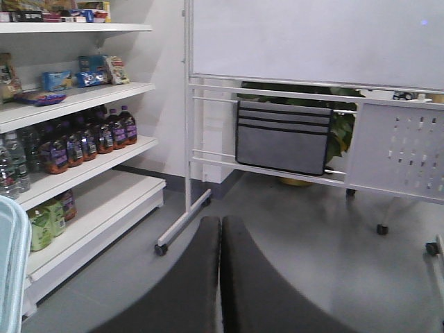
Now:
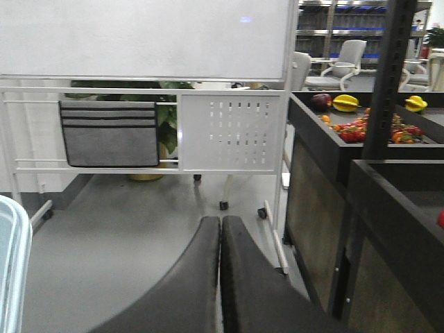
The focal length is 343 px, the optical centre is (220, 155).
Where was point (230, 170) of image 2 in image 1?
[405, 193]
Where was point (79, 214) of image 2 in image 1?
[232, 206]
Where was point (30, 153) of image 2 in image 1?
[200, 145]
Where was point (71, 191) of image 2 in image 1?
[227, 184]
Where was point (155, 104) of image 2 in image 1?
[332, 111]
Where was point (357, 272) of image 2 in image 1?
out of view
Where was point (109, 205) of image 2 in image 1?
[259, 204]
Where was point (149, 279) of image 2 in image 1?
hidden
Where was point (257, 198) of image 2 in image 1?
[425, 229]
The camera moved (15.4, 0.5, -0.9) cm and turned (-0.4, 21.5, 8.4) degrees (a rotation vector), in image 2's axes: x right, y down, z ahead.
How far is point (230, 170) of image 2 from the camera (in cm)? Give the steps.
Same point in image 1: (405, 193)
Lens distortion: small
Without the rotation = (405, 193) rotated by (0.4, -21.5, -8.4) degrees = (264, 171)
Parallax in x = 264 - 230 = 34 px
Pixels from centre = 264 - 220 = 44 px
Depth = (focal length × move right - pixels from centre × move ahead) / parallax = (343 × 15.4 - 44 × (-0.9)) / 34 = (5282.2 - (-39.6)) / 34 = 5321.8 / 34 = 156.5 cm
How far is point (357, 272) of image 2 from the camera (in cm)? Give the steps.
Same point in image 1: out of view, so can't triangulate
Depth by eye ≈ 85.9 cm
